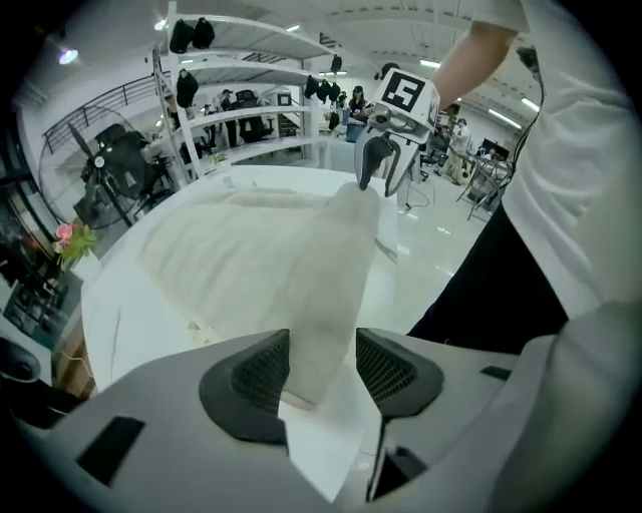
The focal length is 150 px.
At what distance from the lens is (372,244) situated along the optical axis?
8.45 inches

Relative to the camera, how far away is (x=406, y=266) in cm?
117.3

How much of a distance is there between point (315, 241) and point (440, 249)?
1630mm

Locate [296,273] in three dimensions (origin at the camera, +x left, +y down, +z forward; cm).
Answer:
(3.0, 2.0, 18.0)

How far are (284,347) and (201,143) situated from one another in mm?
2976

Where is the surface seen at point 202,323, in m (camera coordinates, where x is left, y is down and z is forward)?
(0.132, 0.074, 0.135)

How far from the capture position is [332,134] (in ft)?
6.286

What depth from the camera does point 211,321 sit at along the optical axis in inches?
5.41

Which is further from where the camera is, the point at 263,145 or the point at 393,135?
the point at 263,145

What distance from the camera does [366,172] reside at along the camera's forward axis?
24.5 cm

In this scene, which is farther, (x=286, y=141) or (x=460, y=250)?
(x=286, y=141)

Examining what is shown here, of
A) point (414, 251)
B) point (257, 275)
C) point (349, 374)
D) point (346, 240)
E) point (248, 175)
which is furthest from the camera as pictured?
point (414, 251)

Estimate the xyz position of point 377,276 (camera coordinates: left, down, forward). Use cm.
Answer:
(-6.9, 2.4, 17.9)

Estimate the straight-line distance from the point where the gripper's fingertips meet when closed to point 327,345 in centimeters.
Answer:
3.2

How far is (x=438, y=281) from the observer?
1.069m

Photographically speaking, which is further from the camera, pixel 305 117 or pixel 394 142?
pixel 305 117

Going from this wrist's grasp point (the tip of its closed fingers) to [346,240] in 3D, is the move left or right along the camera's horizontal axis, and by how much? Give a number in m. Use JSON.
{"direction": "right", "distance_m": 0.029}

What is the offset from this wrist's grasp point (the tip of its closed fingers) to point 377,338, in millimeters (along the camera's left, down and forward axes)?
(-31, 4, -16)

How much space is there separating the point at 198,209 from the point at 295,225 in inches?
10.61

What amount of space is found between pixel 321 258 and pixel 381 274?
3.12 inches

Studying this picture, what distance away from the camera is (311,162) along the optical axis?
232.4cm

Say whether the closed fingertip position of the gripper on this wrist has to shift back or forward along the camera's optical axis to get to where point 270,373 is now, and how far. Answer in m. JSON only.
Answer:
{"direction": "back", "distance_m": 0.028}

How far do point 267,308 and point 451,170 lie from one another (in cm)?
492.9

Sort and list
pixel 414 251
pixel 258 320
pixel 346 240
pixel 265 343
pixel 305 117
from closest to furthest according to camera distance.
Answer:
1. pixel 265 343
2. pixel 258 320
3. pixel 346 240
4. pixel 414 251
5. pixel 305 117

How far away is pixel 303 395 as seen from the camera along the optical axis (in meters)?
0.098

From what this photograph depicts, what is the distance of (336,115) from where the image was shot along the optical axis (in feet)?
5.494

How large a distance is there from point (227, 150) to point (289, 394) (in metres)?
2.076
